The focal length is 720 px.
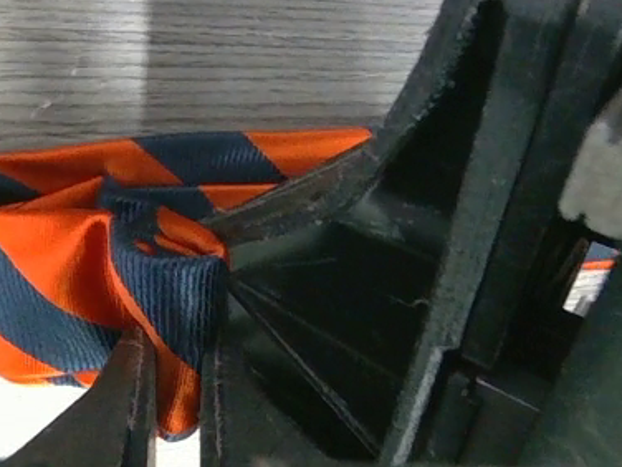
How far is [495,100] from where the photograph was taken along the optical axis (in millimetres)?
78

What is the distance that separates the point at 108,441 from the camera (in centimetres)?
8.3

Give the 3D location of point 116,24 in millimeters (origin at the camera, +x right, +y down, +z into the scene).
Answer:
(-42, -45, 151)

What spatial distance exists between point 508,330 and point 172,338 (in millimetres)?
58

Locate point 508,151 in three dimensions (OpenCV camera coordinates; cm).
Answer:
(2.0, -0.9, 8.0)

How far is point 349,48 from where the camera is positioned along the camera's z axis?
7.13 inches

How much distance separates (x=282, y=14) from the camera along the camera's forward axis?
0.553 ft

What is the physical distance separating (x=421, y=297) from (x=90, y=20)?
0.090m

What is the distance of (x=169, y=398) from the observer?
0.101 m

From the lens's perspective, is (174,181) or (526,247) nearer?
(526,247)

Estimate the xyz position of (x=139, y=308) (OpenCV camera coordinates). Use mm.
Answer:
(-30, 13, 123)

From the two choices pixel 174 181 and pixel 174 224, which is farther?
pixel 174 181

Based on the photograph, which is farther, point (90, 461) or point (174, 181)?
point (174, 181)

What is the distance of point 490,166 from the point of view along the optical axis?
0.267ft

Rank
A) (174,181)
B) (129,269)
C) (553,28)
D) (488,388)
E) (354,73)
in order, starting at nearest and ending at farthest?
(553,28) < (488,388) < (129,269) < (174,181) < (354,73)

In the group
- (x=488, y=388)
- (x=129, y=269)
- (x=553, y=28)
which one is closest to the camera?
(x=553, y=28)

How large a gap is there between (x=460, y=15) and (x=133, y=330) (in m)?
0.079

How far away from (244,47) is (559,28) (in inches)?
4.17

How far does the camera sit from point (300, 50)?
17.5 centimetres

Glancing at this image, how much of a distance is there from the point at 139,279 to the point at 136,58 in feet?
0.197

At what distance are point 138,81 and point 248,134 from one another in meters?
0.030

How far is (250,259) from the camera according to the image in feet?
0.439

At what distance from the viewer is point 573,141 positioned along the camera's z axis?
0.076 metres
